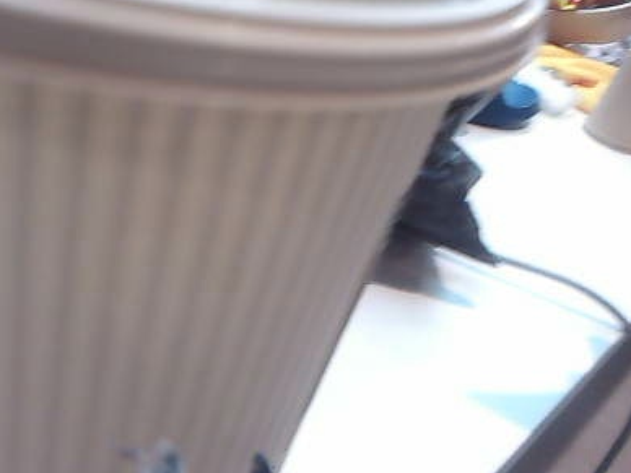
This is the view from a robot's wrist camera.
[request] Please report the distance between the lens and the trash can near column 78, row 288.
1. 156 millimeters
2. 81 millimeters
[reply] 1
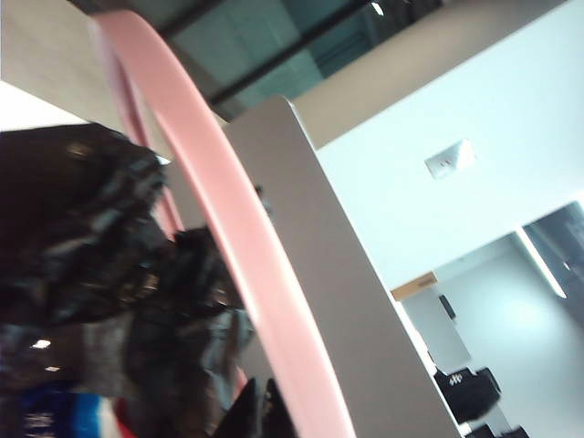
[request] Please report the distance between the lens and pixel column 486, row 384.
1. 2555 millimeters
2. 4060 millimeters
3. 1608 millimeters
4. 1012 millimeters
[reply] 1
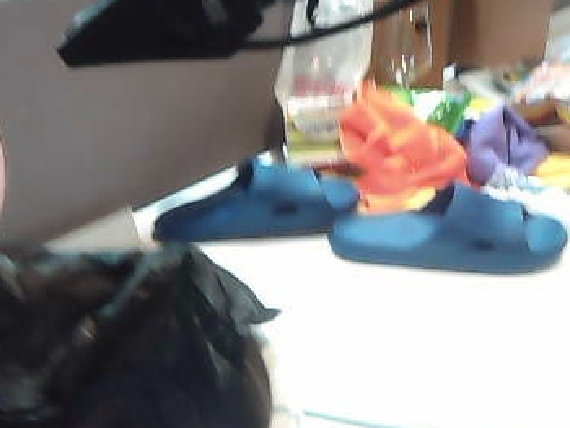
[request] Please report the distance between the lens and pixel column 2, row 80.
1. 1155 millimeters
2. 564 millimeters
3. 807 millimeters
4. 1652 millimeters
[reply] 3
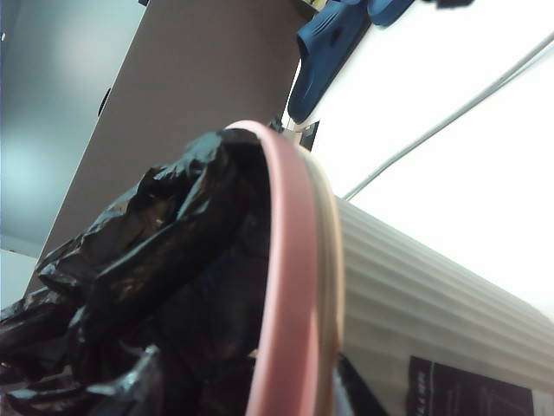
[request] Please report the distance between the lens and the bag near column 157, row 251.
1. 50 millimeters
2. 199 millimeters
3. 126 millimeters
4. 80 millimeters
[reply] 3
